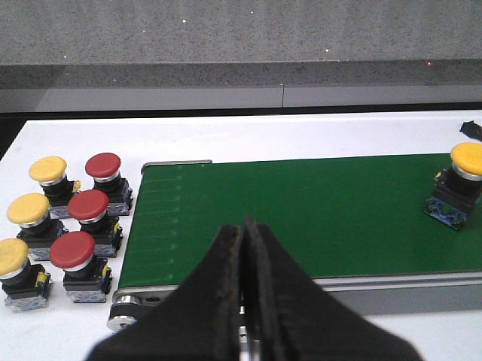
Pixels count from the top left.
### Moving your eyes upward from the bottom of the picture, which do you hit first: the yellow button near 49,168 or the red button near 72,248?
the red button

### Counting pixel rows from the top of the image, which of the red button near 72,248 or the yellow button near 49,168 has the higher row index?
the red button

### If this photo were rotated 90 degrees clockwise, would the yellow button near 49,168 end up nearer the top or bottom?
top

